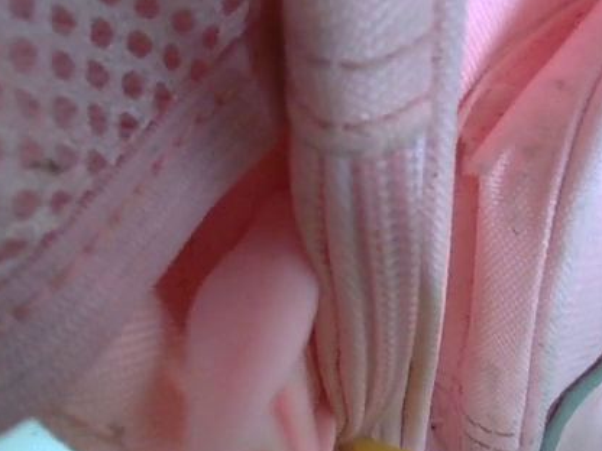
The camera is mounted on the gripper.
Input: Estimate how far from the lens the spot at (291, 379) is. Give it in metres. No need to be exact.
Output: It's roughly 0.07 m from the lens.
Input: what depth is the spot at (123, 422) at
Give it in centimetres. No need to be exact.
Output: Around 6 cm.
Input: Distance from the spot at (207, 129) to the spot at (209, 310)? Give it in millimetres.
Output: I'd say 22 mm.
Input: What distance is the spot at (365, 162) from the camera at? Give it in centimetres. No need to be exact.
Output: Its depth is about 7 cm.
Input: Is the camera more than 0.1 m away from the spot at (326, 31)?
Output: no
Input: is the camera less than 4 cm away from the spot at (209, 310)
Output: no
